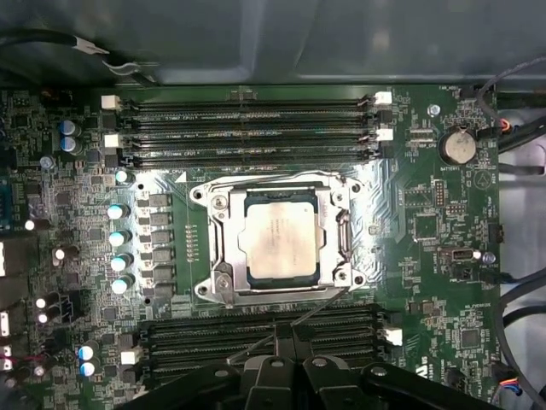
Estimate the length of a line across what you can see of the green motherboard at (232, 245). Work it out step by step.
Physical size ≈ 27.6 cm
Edges: (38, 251), (500, 238)
Apparent size = √((500 − 38)² + (251 − 238)²) = 462 px
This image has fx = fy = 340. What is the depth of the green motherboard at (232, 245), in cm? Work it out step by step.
Distance = focal length × physical size / apparent size = 340 × 27.6 / 462 = 20.3 cm
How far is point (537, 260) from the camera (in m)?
0.235
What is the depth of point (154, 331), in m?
0.192
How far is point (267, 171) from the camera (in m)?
0.199
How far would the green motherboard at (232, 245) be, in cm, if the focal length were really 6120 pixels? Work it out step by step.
Distance = focal length × physical size / apparent size = 6120 × 27.6 / 462 = 365.6 cm
